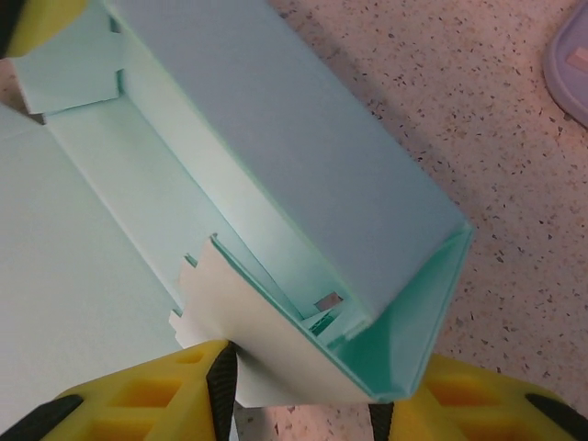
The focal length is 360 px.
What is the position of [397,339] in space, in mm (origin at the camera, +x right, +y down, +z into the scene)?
(20, 22, 70)

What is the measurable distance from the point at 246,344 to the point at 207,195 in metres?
0.10

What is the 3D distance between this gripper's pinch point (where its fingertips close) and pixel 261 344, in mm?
19

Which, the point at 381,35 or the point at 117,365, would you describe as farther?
the point at 381,35

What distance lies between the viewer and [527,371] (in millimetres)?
168

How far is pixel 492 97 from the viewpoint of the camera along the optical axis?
0.20 m

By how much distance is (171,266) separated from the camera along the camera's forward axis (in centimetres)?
16.5

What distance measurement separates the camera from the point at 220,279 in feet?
0.24

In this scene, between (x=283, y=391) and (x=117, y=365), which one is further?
(x=117, y=365)

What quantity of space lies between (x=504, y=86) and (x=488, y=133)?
0.109ft

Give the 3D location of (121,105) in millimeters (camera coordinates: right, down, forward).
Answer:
(-87, -60, 179)

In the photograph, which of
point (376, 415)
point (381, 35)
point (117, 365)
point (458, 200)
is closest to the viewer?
point (376, 415)

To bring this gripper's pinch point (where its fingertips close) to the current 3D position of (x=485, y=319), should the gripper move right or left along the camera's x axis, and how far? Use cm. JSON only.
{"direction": "right", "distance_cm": 9.0}

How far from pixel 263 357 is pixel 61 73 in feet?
0.47

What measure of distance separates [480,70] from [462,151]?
0.05m

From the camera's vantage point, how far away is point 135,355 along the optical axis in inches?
6.10

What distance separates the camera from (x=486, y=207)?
0.610ft

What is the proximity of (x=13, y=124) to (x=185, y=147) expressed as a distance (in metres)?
0.09

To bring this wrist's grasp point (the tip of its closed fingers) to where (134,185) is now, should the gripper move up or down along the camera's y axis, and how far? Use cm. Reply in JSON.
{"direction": "up", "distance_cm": 5.3}

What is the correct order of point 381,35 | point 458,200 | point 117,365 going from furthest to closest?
point 381,35 → point 458,200 → point 117,365

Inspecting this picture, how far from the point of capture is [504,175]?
0.19 metres

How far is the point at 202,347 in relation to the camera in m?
0.08

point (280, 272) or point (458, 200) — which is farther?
point (458, 200)

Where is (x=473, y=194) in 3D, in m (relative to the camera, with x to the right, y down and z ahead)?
(0.093, -0.016, 0.187)

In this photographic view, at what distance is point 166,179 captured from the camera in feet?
0.57

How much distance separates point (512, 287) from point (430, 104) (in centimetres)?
10.5

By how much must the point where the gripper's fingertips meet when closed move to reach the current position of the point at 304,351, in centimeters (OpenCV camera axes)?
(0.0, -1.1, -2.6)
